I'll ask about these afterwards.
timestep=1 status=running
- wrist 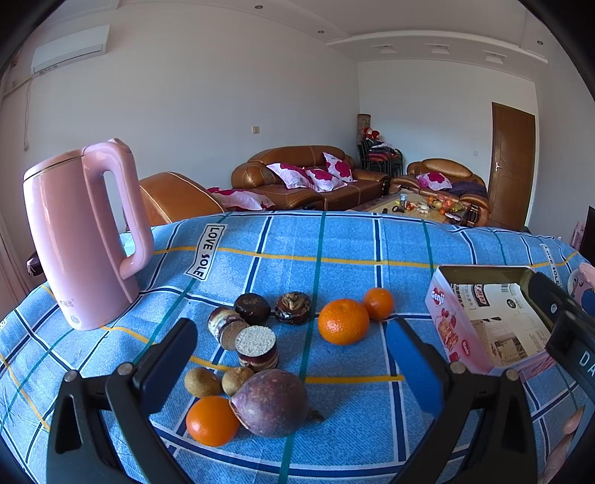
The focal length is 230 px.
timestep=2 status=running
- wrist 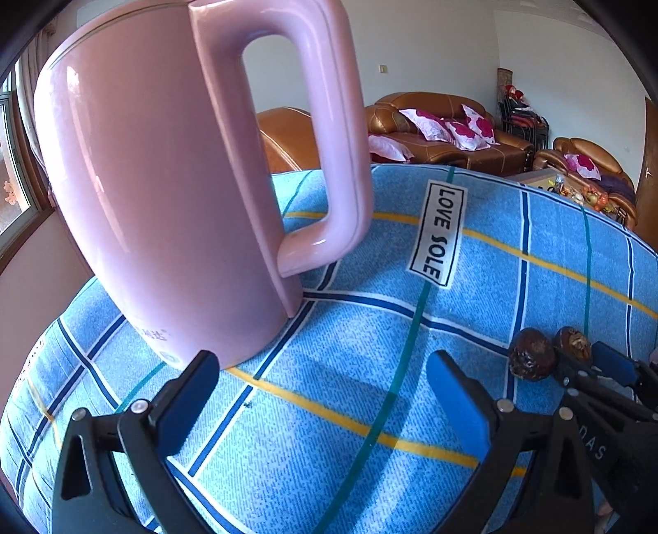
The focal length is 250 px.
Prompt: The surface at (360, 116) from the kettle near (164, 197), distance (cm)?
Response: 8.9 cm

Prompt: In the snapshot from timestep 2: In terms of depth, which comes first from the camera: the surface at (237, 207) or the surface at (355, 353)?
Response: The surface at (237, 207)

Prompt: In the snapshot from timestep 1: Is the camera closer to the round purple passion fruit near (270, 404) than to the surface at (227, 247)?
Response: Yes

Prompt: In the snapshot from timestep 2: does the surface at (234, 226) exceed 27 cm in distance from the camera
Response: No

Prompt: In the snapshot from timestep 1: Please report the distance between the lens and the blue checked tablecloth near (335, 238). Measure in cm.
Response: 30.2 cm

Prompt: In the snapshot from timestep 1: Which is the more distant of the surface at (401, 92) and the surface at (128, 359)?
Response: The surface at (401, 92)

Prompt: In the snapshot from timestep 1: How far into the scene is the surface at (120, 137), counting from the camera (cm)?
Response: 137.8 cm

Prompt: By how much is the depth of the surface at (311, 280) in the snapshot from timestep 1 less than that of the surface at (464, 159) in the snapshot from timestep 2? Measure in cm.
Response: 125.8 cm

